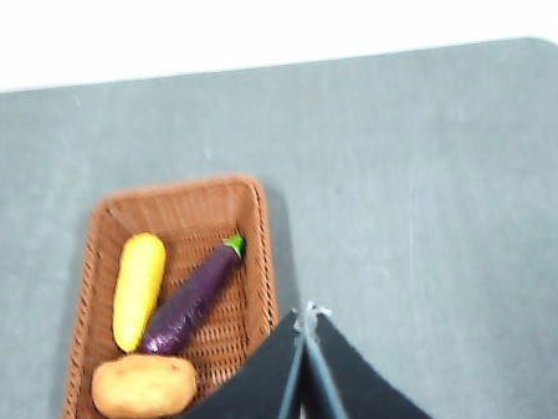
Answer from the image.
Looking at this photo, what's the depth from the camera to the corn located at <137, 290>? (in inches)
22.4

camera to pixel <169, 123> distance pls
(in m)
0.806

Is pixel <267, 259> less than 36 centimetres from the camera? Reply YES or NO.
NO

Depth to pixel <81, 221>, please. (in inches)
27.6

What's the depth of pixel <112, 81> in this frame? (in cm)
87.6

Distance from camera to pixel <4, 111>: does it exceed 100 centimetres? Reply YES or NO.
NO

